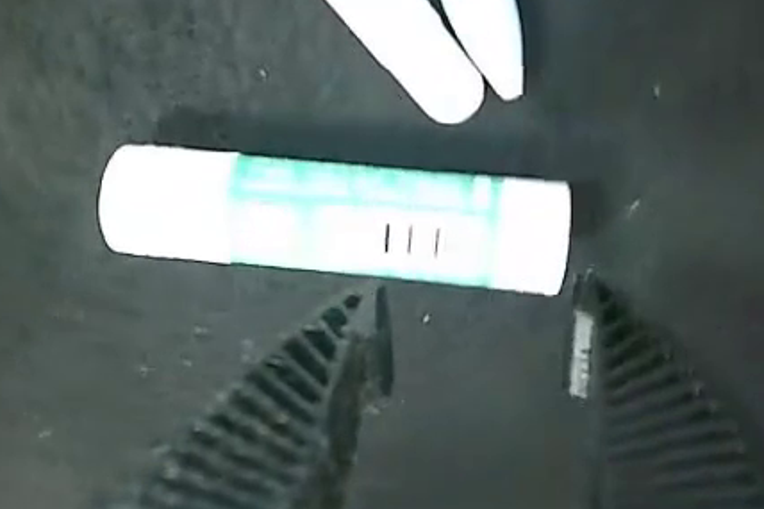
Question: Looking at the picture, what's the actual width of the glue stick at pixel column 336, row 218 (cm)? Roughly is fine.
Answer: 2

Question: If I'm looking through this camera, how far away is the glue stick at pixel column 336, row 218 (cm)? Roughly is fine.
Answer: 14

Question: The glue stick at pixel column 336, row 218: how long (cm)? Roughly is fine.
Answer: 9

